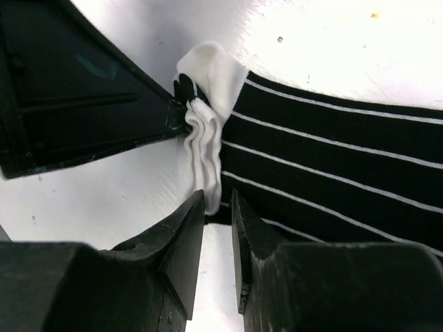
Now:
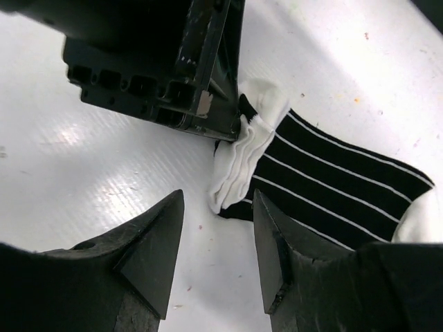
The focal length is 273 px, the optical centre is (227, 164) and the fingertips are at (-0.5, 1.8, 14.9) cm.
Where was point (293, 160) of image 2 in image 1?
[267, 143]
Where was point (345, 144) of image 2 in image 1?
[346, 103]
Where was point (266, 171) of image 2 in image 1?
[235, 164]
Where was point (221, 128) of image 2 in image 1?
[149, 131]
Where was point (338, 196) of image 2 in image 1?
[341, 185]
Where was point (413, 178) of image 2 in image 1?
out of view
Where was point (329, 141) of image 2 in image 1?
[319, 104]
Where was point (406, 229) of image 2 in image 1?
out of view
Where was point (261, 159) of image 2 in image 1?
[223, 151]
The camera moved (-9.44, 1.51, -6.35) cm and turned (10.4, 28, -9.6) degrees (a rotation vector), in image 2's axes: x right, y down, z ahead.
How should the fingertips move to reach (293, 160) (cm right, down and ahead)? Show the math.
In image 1: (267, 143)
Lens distortion: small
With the camera's turn undone = (267, 143) rotated by (-10.4, -28, 9.6) degrees = (128, 189)
Disparity in x = 128 − 293 = -165 px
Pixels from centre = 128 − 227 = -99 px
Depth = (focal length × move right − pixels from centre × move ahead) / disparity = (273 × (-9.44) − (-99) × (-6.35)) / (-165) = (-2577.12 − 628.65) / (-165) = -3205.77 / (-165) = 19.4 cm
Right of the camera = (x − centre x) × depth / focal length = (293 − 227) × 19.4 / 273 = 4.7 cm
Down from the camera = (y − centre y) × depth / focal length = (160 − 164) × 19.4 / 273 = -0.3 cm
Offset = (right, down, depth) − fingertips = (4.7, -0.3, 19.4) − (-0.5, 1.8, 14.9) = (5.2, -2.1, 4.5) cm
Would the fingertips close on that exact spot? no
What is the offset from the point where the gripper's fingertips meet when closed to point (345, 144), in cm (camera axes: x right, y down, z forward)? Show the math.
In image 1: (346, 103)
Lens distortion: small
With the camera's turn undone = (346, 103) rotated by (-10.4, -28, 9.6) degrees = (209, 165)
Disparity in x = 209 − 345 = -136 px
Pixels from centre = 209 − 227 = -18 px
Depth = (focal length × move right − pixels from centre × move ahead) / disparity = (273 × (-9.44) − (-18) × (-6.35)) / (-136) = (-2577.12 − 114.3) / (-136) = -2691.42 / (-136) = 19.8 cm
Right of the camera ≈ 8.7 cm
Down from the camera ≈ -1.5 cm
Offset = (right, down, depth) − fingertips = (8.7, -1.5, 19.8) − (-0.5, 1.8, 14.9) = (9.2, -3.3, 4.9) cm
Would the fingertips close on that exact spot? no
